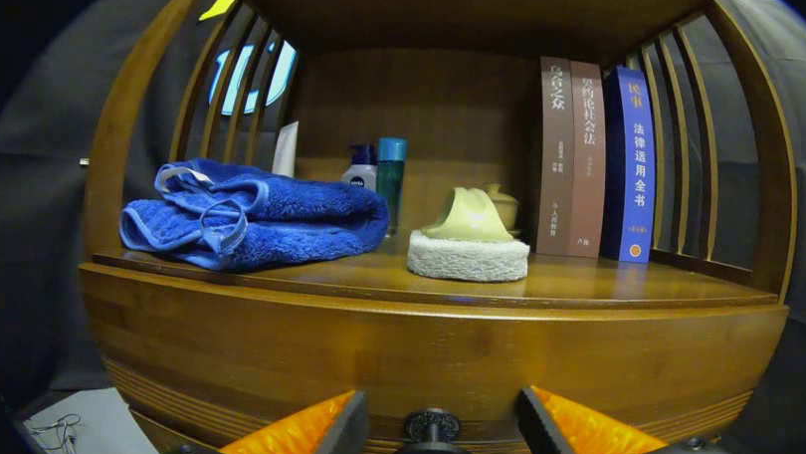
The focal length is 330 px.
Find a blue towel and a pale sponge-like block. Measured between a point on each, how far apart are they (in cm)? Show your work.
Blue towel: at (242, 219), depth ≈ 13.0 cm
Pale sponge-like block: at (477, 261), depth ≈ 17.4 cm
Gap across the image ≈ 11.4 cm
Depth gap = 17.4 - 13.0 = 4.4 cm
Distance = sqrt(gap across the image^2 + depth gap^2) = sqrt(11.4^2 + 4.4^2) = 12.2 cm
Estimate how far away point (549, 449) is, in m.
0.09
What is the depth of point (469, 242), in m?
0.18
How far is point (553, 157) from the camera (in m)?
0.32
